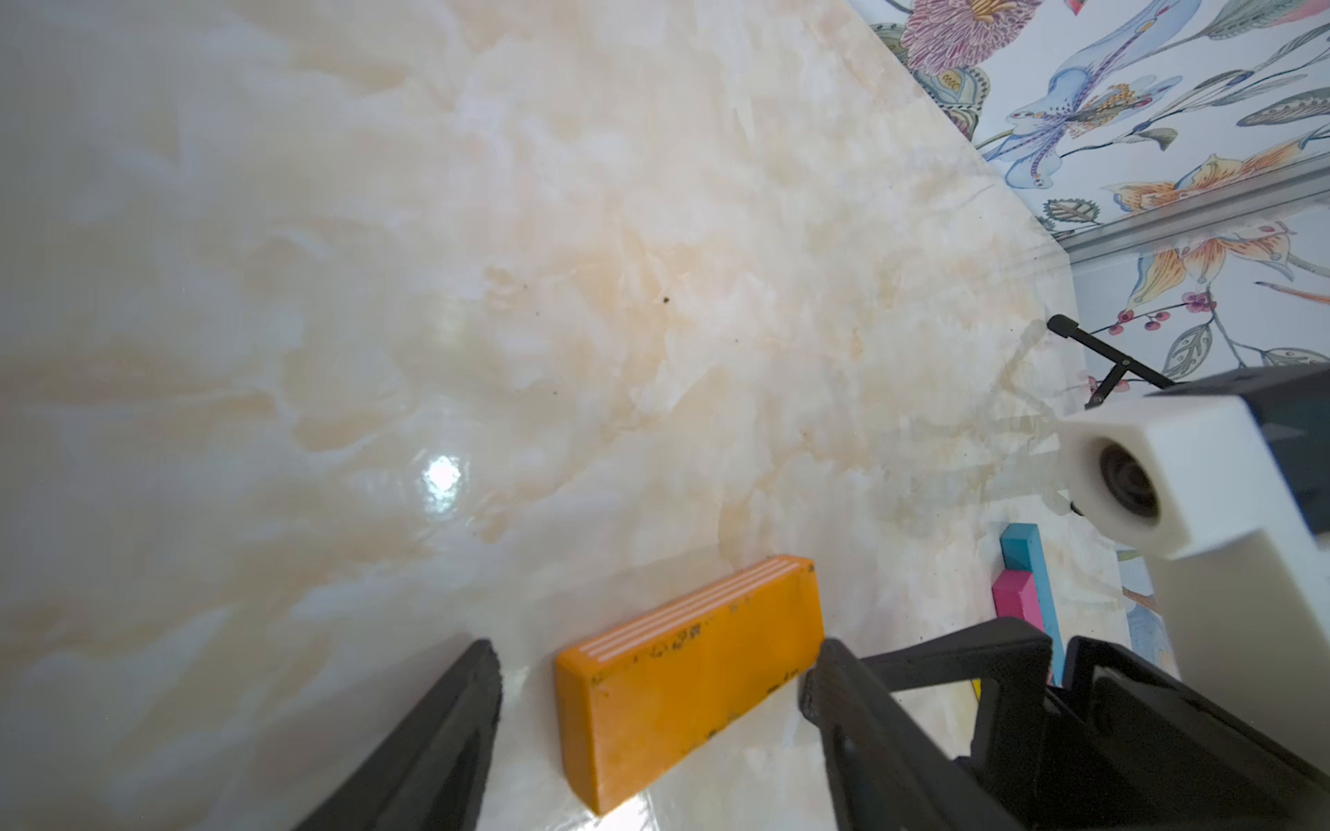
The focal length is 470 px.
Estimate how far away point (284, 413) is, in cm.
8.2
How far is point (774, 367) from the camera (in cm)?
17.3
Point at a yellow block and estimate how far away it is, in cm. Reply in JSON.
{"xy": [653, 685], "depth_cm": 10.6}
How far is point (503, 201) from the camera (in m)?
0.114
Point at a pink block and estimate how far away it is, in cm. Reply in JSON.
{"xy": [1013, 590], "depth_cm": 27.3}
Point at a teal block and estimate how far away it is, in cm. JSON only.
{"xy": [1022, 546], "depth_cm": 29.3}
